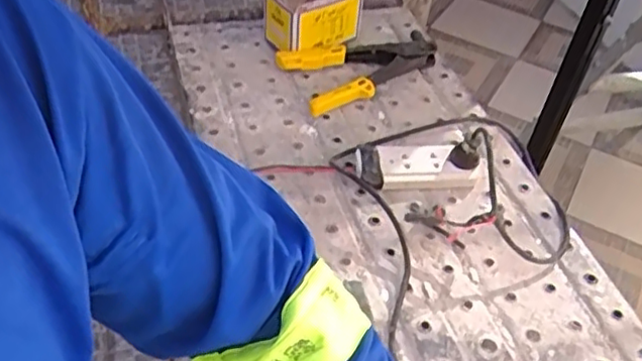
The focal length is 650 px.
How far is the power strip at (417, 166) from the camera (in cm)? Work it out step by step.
Edge pixels: (356, 168), (478, 166)
True size: about 15.6 cm
Size in the image = sqrt((478 - 356)^2 + (168 - 166)^2) = 122 px
Depth = focal length * true size / size in the image = 650 * 15.6 / 122 = 83.1 cm
